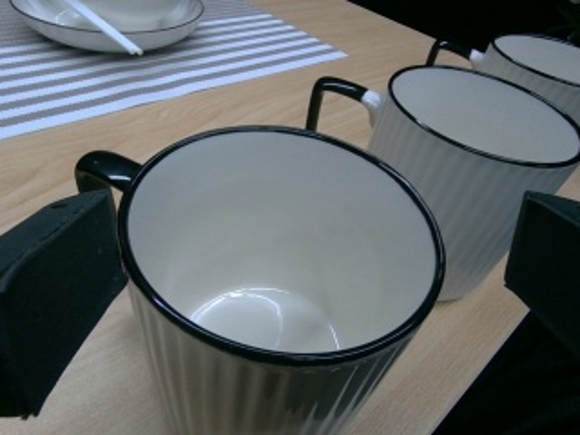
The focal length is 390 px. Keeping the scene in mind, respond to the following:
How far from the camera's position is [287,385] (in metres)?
0.084

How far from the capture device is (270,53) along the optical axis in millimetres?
439

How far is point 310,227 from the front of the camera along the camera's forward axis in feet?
0.520

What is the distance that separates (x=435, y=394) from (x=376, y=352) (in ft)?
0.403

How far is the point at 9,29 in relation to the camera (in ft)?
1.293

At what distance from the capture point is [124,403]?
0.529 feet

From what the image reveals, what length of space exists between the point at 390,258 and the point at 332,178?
3.5 cm

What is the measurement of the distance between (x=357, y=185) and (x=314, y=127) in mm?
92

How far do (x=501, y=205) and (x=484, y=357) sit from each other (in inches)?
3.46

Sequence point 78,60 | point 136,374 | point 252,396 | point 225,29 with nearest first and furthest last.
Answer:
point 252,396 < point 136,374 < point 78,60 < point 225,29

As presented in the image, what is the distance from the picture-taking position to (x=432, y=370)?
19.2 centimetres

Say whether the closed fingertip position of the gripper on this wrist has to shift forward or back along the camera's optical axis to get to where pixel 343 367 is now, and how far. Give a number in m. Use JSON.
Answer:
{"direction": "back", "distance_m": 0.024}

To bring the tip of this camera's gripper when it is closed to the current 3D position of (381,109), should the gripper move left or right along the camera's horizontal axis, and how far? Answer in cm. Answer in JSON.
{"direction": "right", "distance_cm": 3.8}

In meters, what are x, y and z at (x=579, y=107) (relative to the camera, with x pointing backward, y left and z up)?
(-0.215, -0.159, 0.060)

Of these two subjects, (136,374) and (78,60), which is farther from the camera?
(78,60)

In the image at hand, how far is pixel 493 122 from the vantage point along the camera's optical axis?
0.197m

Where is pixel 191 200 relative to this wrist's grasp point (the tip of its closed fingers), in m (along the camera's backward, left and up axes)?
(-0.032, 0.040, 0.002)

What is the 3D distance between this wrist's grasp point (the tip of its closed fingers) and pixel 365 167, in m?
0.037

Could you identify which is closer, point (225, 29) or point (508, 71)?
point (508, 71)

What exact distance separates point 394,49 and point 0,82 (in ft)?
1.402

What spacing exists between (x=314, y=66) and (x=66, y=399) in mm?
381

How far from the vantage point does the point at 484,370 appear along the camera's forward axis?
199 mm

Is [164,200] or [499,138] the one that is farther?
[499,138]

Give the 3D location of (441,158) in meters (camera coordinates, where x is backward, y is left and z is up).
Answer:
(-0.156, -0.060, 0.023)

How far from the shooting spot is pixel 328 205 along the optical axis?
15.1cm

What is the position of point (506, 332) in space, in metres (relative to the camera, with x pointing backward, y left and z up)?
(-0.214, -0.119, -0.063)

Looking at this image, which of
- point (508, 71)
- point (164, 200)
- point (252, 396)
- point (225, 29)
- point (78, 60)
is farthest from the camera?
point (225, 29)
